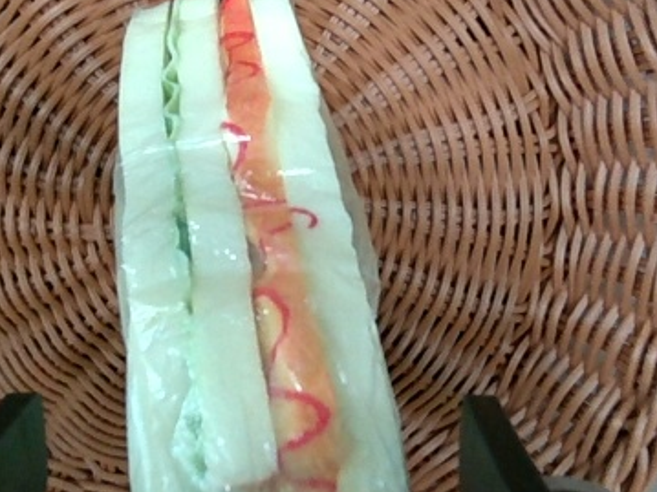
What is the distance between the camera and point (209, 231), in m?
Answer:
Point (209, 231) sits about 0.149 meters away.
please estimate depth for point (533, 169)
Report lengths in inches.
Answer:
The camera is 9.1 inches from point (533, 169).
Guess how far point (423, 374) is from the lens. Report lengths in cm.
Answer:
Approximately 25.0 centimeters.
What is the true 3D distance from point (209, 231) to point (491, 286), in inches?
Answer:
Somewhere around 4.8 inches.
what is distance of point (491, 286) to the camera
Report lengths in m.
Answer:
Estimated at 0.242 meters.
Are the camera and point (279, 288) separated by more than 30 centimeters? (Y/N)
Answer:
N
